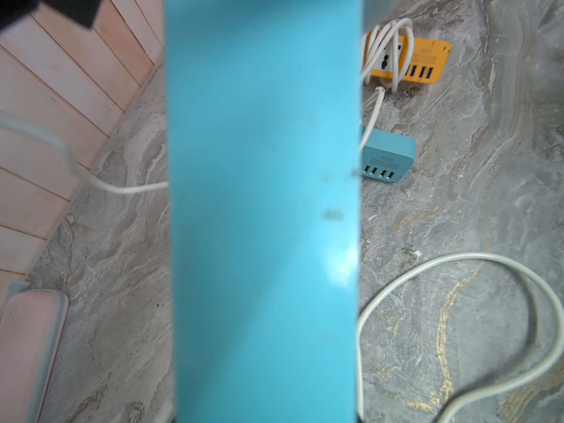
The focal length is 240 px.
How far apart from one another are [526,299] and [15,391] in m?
0.60

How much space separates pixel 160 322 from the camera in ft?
1.00

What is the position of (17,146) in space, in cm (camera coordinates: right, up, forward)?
(-40.7, 9.4, 33.3)

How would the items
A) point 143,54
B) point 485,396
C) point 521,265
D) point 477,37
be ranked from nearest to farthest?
point 485,396
point 521,265
point 477,37
point 143,54

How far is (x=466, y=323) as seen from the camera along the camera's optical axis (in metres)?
0.27

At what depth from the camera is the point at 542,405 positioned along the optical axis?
9.36 inches

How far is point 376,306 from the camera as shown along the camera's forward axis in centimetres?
28.5

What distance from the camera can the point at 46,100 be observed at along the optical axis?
359mm

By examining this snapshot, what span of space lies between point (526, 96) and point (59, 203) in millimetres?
754

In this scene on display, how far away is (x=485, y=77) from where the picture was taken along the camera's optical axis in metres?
0.38

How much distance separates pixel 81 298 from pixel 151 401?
182mm

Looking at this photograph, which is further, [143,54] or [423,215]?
[143,54]

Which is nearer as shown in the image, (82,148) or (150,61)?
(82,148)

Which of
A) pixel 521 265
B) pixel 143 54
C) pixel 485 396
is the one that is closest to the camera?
pixel 485 396

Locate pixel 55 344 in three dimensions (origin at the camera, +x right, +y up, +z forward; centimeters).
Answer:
(-30.2, -16.6, 28.7)

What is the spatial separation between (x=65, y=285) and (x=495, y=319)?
57.1cm

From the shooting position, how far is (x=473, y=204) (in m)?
0.32

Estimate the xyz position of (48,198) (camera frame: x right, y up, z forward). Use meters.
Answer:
(-0.408, 0.021, 0.382)

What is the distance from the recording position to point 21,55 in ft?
1.06

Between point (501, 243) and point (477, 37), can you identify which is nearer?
point (501, 243)

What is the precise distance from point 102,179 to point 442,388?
0.56 metres

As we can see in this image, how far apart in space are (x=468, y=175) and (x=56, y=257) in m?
0.63

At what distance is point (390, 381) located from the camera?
257mm
